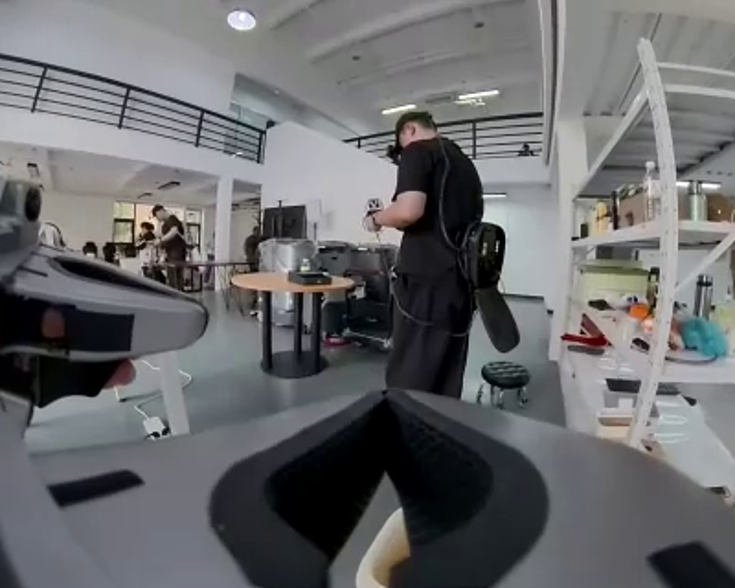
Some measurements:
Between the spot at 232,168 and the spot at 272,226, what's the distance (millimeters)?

I'd say 1999 mm.

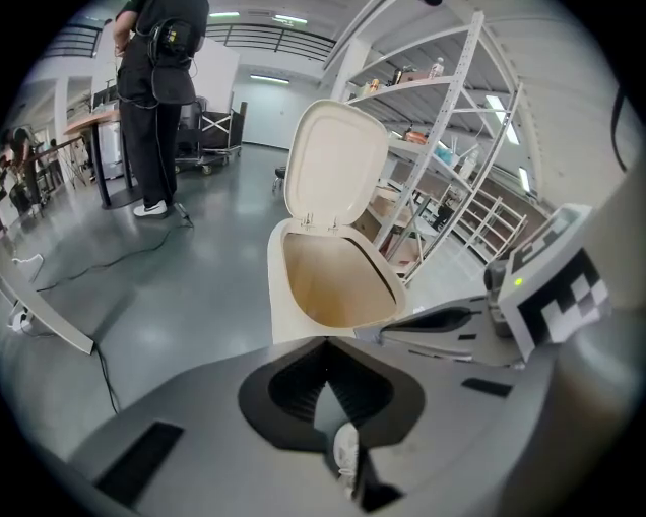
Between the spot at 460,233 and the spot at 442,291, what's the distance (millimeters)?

I'd say 4413 mm.

